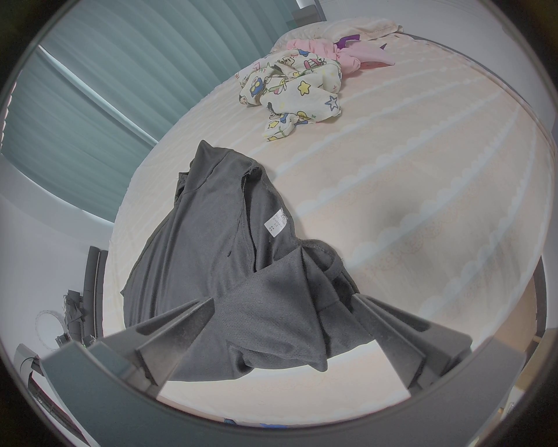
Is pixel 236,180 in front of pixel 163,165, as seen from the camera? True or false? true
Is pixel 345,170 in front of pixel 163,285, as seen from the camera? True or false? true
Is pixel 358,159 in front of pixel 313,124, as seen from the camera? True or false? true
